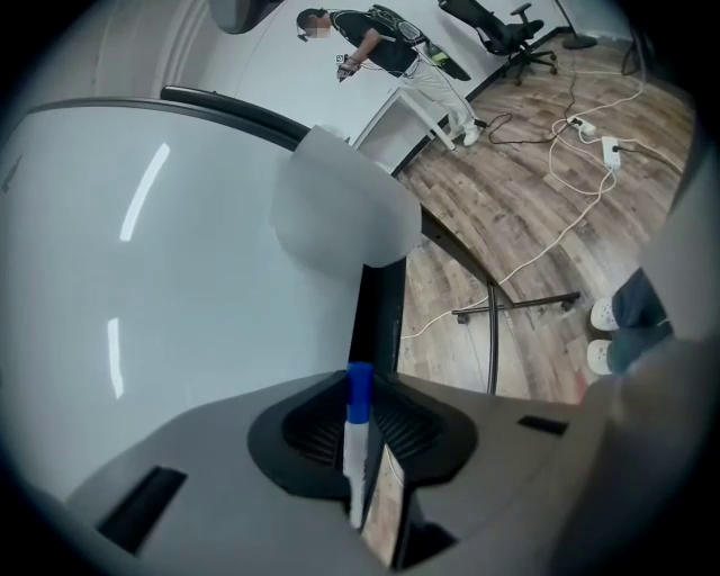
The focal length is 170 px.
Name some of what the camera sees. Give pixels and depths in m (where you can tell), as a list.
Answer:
- pale grey cup-shaped fitting (336, 208)
- blue cap (358, 392): 0.099 m
- dark ledge (378, 309)
- whiteboard marker (356, 444)

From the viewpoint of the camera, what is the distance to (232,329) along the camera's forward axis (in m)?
0.10

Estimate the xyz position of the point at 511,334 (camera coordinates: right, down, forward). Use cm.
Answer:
(77.2, 23.7, 68.2)

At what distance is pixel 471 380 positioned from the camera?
82.4 cm

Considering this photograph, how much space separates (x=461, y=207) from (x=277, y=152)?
1.33 m

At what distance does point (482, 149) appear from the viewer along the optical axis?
3.122ft

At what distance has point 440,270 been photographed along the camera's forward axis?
1.21 meters

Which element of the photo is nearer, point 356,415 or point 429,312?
point 356,415

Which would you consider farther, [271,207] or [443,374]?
[443,374]

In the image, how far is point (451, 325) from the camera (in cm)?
103.1

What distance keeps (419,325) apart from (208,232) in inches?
52.20

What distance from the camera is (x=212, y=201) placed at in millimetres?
101

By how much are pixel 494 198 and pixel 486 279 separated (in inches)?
43.74

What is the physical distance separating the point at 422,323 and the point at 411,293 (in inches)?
11.20

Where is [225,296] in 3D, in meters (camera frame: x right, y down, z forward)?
(-0.092, 0.006, 0.098)

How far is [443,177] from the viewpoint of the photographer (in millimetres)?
1265

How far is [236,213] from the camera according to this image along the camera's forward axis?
0.362 ft

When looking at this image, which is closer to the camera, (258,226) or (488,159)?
(258,226)
